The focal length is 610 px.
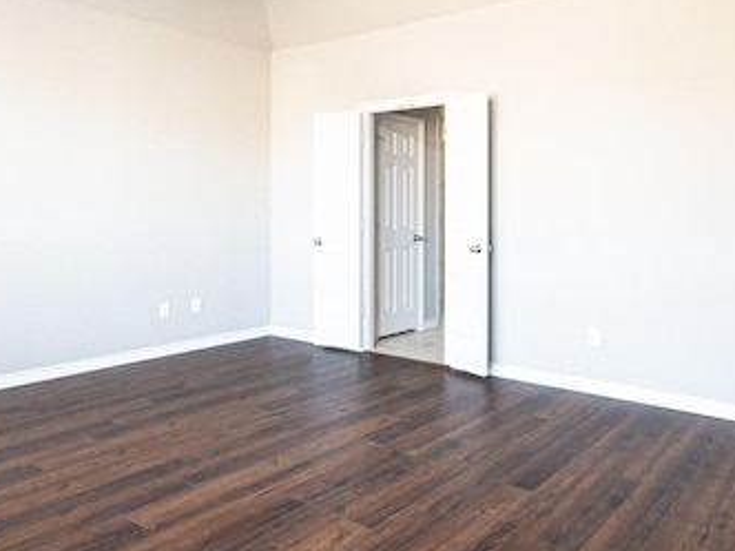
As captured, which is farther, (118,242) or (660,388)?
(118,242)

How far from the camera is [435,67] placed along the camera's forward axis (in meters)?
4.83

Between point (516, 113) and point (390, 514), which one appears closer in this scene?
point (390, 514)

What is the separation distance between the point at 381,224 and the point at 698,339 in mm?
3106

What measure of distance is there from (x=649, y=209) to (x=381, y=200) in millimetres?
2729

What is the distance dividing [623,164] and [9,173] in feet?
14.0

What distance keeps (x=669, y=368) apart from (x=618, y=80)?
192 cm

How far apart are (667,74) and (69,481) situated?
397 cm

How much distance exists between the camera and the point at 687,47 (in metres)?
3.45

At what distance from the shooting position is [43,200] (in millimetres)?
4932

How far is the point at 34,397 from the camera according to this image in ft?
15.4

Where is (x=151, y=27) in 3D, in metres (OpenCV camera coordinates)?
(-1.76, -2.09, 5.29)

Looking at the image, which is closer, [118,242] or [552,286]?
[552,286]

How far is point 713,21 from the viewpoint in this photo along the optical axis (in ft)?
10.9

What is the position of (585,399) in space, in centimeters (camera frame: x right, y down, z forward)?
(148, 83, 405)

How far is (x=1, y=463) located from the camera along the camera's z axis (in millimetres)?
3570

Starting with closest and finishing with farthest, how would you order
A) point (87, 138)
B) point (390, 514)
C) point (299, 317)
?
point (390, 514)
point (87, 138)
point (299, 317)

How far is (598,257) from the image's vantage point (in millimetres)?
4028

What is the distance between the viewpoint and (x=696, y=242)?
355 centimetres

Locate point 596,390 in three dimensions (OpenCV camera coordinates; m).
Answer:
(1.59, 0.79, 4.13)

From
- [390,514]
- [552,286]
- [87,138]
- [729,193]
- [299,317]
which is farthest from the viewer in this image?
[299,317]

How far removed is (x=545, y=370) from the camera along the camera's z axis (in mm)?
4423

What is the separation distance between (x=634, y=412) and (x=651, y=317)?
612 mm
